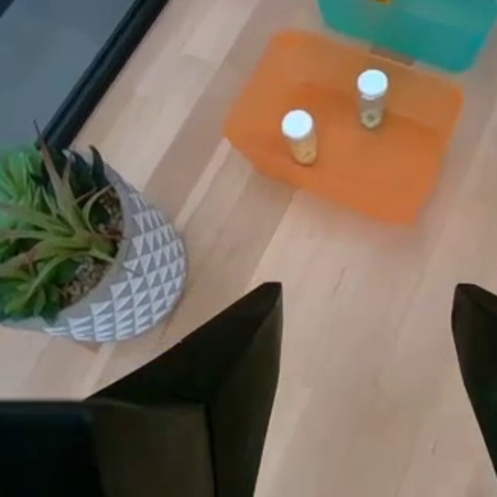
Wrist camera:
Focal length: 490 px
On which side should I place a label so it sits over the round white cap seen at (373, 79), left or right?
Right
If air were blown at the round white cap seen at (373, 79) from the photo's middle outward, which way would the round white cap seen at (373, 79) be pushed, left or right?
Right
Reading the photo left to right like a line of English text, do you come to the teal bin seen at (433, 23) after or before the photo's centre?
After
